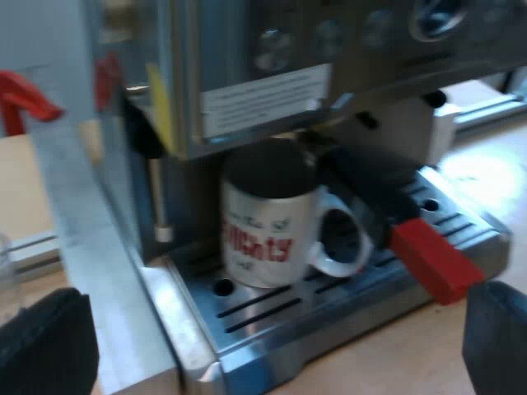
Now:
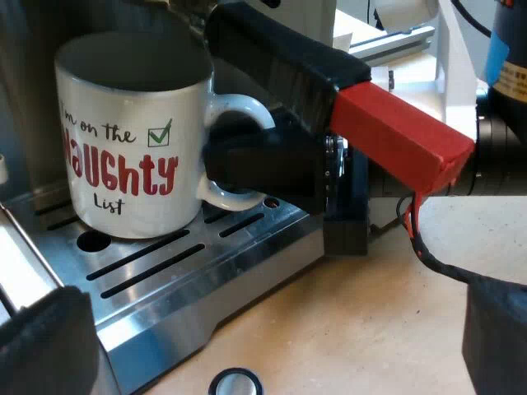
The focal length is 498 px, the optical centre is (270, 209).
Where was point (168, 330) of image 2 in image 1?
[270, 361]
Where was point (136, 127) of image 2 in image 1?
[265, 220]
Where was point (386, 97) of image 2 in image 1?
[426, 232]
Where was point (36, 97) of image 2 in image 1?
[199, 185]
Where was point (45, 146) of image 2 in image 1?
[200, 216]
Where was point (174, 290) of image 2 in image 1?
[279, 332]
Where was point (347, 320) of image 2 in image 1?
[414, 372]
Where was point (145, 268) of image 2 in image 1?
[258, 312]
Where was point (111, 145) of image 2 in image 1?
[248, 228]
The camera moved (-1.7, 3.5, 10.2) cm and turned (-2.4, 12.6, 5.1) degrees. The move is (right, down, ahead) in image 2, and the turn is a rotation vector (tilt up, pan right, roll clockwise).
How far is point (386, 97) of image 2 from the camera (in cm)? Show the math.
In image 1: (426, 232)
Lens distortion: small
Corrected for the turn = (426, 232) rotated by (2.4, -12.6, -5.1) degrees = (312, 202)
Shift in y = 202 - 97 = 105 px
Pixels from centre = 202 - 209 = -7 px
Depth = (focal length * move down - pixels from centre * move ahead) / shift = (498 * 3.5 - (-7) * 10.2) / 105 = (1743 - (-71.4)) / 105 = 1814.4 / 105 = 17.3 cm
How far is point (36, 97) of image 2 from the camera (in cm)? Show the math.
In image 1: (199, 185)
Lens distortion: small
Corrected for the turn = (199, 185) rotated by (2.4, -12.6, -5.1) degrees = (78, 174)
Shift in y = 174 - 97 = 77 px
Pixels from centre = 174 - 209 = -35 px
Depth = (focal length * move down - pixels from centre * move ahead) / shift = (498 * 3.5 - (-35) * 10.2) / 77 = (1743 - (-357)) / 77 = 2100 / 77 = 27.3 cm
